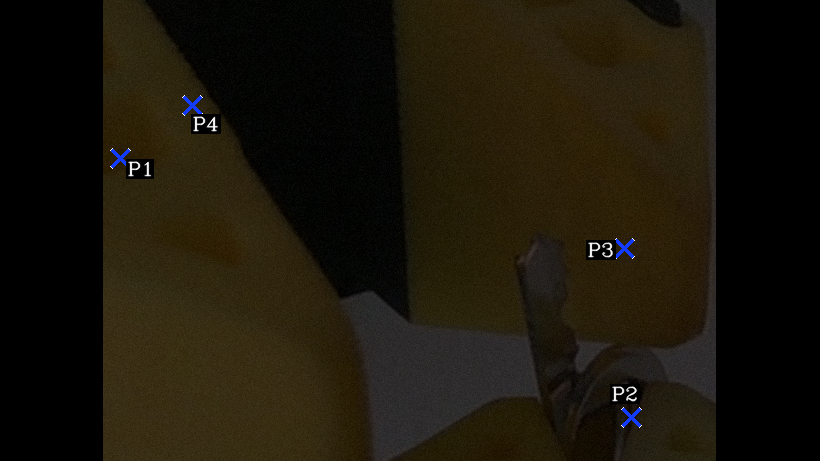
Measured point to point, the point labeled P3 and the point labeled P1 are 0.05 metres apart.
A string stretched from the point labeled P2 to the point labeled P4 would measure 0.05 metres.
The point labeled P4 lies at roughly 0.08 metres from the camera.
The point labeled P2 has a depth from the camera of 0.09 metres.
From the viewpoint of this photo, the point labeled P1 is 0.08 metres away.
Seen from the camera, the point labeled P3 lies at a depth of 0.09 metres.
